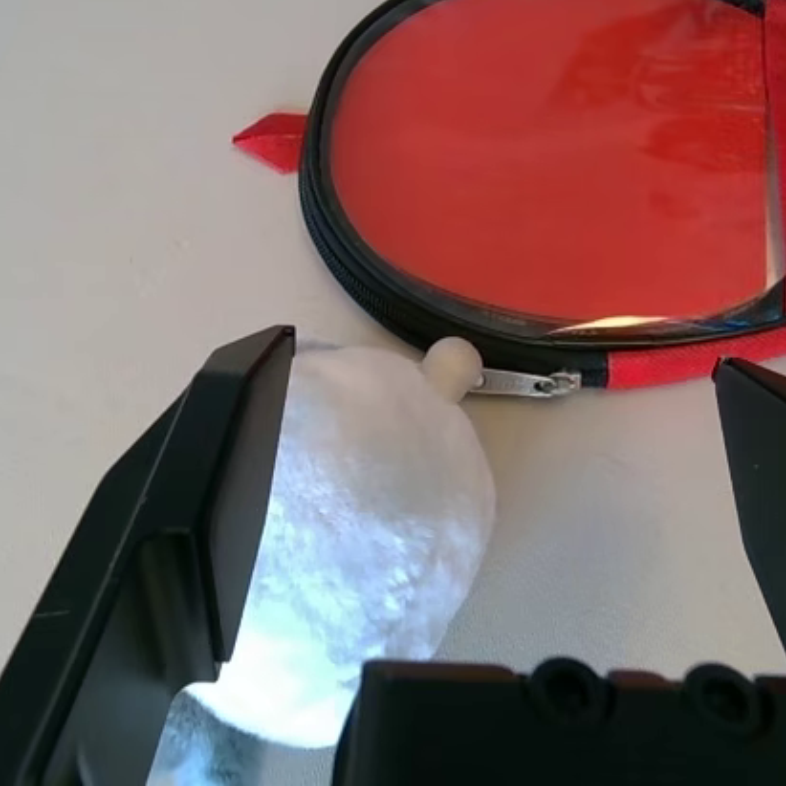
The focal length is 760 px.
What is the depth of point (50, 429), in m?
0.230
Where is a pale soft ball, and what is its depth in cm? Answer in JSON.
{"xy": [379, 509], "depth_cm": 15.3}
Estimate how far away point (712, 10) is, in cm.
27.3
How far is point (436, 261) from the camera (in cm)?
23.8
